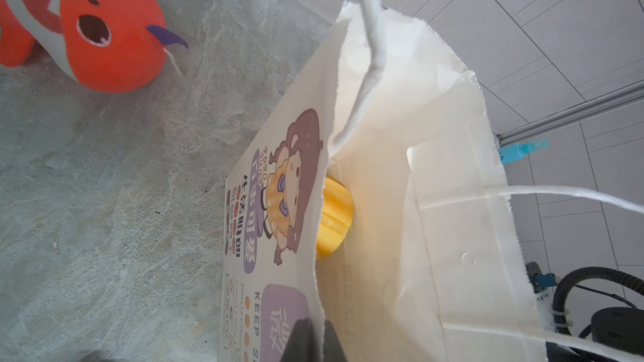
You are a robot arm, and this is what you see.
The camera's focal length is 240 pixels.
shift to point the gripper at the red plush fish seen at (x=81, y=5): left by 19.8 cm; up by 12.6 cm
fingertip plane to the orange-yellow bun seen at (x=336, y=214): 16.3 cm
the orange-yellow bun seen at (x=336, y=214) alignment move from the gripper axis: right by 2.8 cm; down by 5.4 cm
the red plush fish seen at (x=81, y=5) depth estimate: 21.2 cm
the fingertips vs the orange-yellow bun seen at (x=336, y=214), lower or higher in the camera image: lower
